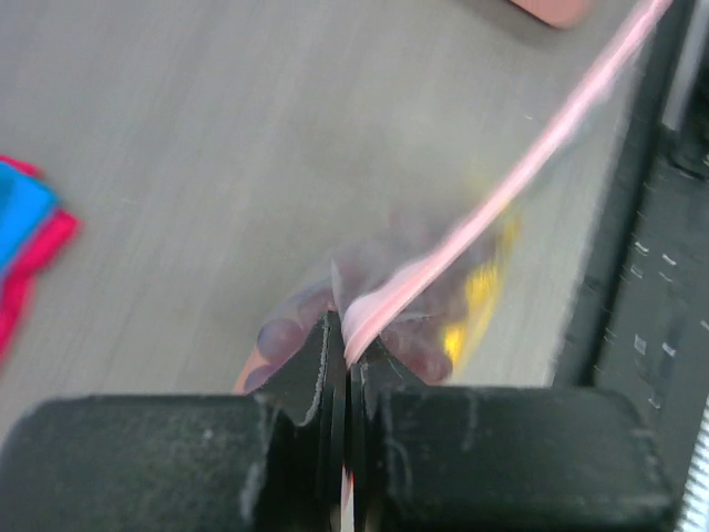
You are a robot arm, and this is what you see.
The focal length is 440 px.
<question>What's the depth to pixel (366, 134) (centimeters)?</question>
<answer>The depth is 43.7 centimeters.</answer>
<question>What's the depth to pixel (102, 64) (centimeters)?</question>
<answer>The depth is 44.6 centimeters.</answer>
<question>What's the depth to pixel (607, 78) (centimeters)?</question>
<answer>The depth is 45.0 centimeters.</answer>
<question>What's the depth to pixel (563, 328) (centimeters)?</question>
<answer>The depth is 41.6 centimeters.</answer>
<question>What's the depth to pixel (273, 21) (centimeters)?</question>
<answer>The depth is 45.5 centimeters.</answer>
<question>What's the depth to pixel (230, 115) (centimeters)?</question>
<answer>The depth is 43.9 centimeters.</answer>
